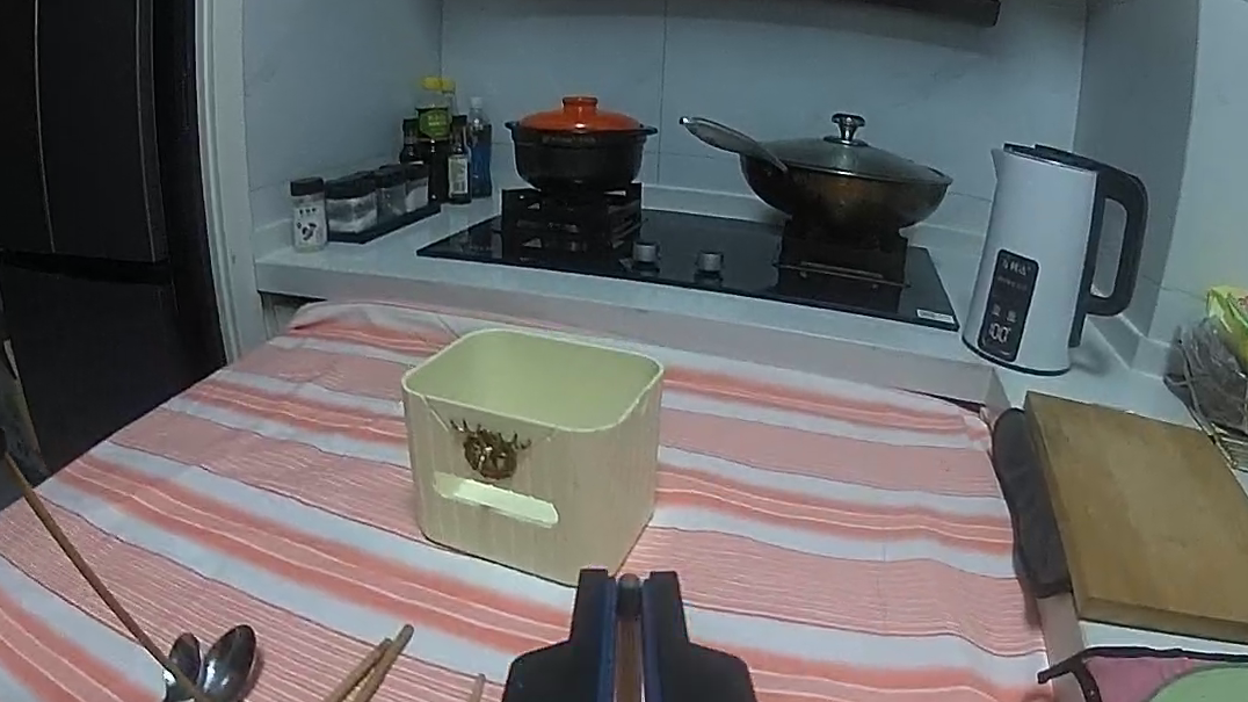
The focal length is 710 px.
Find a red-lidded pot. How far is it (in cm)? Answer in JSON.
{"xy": [580, 144], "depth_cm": 101.3}
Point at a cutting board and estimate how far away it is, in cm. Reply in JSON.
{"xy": [1167, 542], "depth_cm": 38.9}
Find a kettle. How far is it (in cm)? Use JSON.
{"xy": [1031, 302], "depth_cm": 67.2}
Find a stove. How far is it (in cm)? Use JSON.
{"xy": [561, 233], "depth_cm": 106.2}
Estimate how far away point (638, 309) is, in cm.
81.9
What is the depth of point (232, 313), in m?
0.961
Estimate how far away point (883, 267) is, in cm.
94.3
